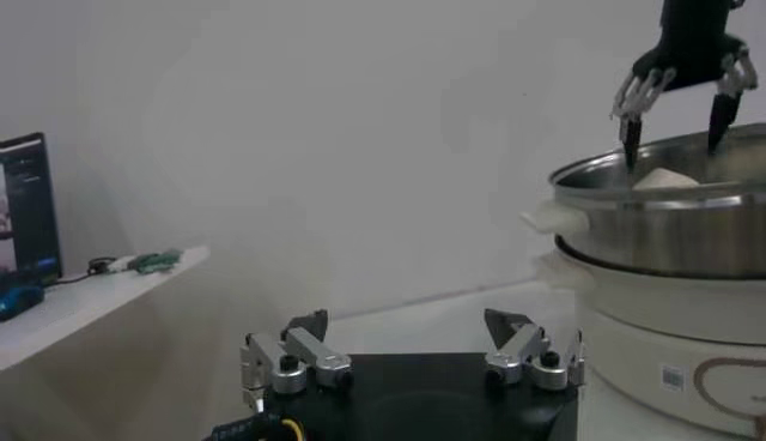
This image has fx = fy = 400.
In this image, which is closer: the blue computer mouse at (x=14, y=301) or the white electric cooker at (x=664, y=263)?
the white electric cooker
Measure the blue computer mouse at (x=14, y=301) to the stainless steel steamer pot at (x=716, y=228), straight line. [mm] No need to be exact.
712 mm
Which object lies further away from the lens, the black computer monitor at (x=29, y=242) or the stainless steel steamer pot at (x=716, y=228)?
the black computer monitor
